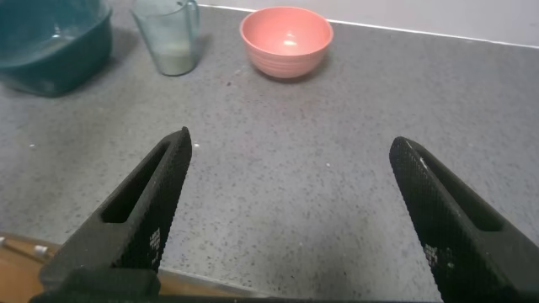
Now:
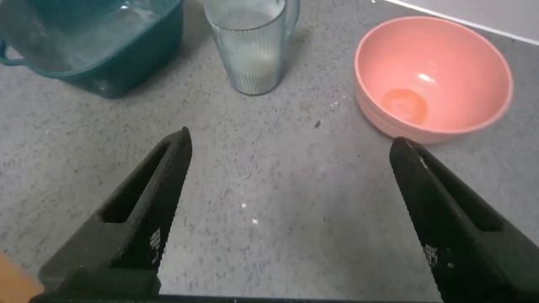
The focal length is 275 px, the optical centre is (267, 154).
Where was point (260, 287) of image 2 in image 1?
[210, 180]
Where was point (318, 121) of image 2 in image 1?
[229, 82]
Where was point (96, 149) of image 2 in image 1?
[50, 132]
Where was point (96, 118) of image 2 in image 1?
[45, 112]
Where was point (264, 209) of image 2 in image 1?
[202, 137]
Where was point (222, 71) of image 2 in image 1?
[150, 67]
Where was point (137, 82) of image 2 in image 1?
[79, 82]
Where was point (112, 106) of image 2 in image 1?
[58, 102]
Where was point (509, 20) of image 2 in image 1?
[333, 12]
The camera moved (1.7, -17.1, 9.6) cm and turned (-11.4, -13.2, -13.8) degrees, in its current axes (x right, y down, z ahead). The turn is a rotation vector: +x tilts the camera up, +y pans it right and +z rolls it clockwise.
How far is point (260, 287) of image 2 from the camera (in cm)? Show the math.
Same point in image 1: (210, 180)
Lens distortion: small
With the camera's turn undone = (210, 180) rotated by (11.4, 13.2, 13.8) degrees = (276, 119)
Shift in y = 119 - 287 = -168 px
Pixels from centre = 119 - 154 = -35 px
Depth = (focal length × move down - pixels from centre × move ahead) / shift = (275 × (-17.1) - (-35) × 9.6) / (-168) = (-4702.5 - (-336)) / (-168) = -4366.5 / (-168) = 26.0 cm
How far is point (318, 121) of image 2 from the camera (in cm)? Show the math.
Same point in image 1: (229, 82)
Lens distortion: small
With the camera's turn undone = (229, 82) rotated by (11.4, 13.2, 13.8) degrees = (319, 20)
Shift in y = 20 - 121 = -101 px
Pixels from centre = 20 - 154 = -134 px
Depth = (focal length × move down - pixels from centre × move ahead) / shift = (275 × (-17.1) - (-134) × 9.6) / (-101) = (-4702.5 - (-1286.4)) / (-101) = -3416.1 / (-101) = 33.8 cm
